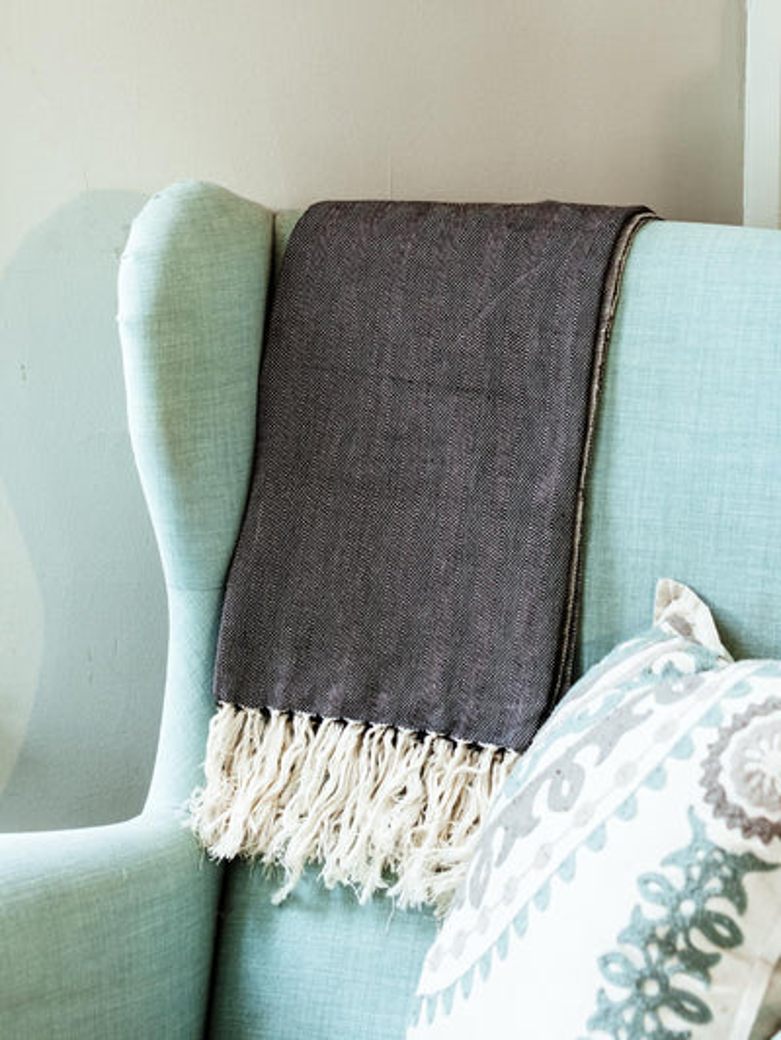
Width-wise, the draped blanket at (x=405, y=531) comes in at 27 cm.
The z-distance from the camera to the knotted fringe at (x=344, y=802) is 171 cm.
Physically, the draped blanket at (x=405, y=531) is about 57 cm in length.
